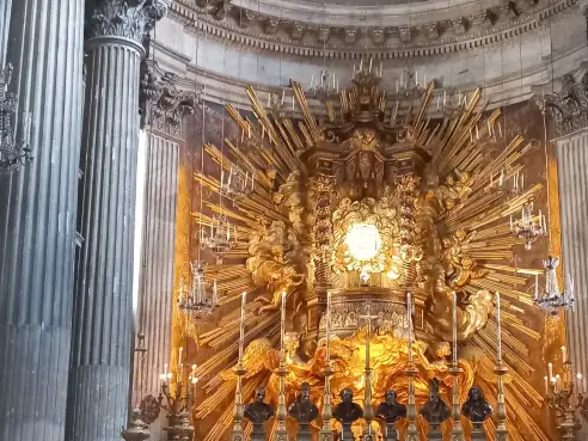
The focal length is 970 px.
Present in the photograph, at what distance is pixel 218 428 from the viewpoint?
14.4m

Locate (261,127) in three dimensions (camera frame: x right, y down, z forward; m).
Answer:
(-0.55, -1.56, 16.32)

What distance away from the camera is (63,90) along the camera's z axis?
29.6 ft

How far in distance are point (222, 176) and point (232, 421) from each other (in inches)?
155

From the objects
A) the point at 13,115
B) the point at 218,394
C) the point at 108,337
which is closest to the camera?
the point at 13,115

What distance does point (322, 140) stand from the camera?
16.1 meters

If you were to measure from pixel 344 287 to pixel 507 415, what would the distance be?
3121mm

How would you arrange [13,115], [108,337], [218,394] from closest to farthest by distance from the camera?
[13,115] < [108,337] < [218,394]

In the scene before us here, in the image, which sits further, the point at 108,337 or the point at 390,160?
the point at 390,160

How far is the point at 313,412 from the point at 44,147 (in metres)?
6.50

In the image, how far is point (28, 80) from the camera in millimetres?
8836

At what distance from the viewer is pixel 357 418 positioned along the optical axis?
13.6 m

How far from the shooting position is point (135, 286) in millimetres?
13815

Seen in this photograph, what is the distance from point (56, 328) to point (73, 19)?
2.95m

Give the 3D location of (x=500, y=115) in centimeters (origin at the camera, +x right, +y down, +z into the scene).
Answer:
(343, -175, 1597)

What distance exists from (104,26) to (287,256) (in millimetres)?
5078

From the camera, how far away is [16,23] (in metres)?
9.02

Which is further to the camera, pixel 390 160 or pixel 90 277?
pixel 390 160

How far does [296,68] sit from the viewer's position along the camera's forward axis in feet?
55.9

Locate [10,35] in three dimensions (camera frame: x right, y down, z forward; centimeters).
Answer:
(-258, -169, 904)

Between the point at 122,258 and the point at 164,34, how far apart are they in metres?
4.88

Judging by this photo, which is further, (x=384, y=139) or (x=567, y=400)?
(x=384, y=139)

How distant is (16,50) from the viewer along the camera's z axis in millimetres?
8910
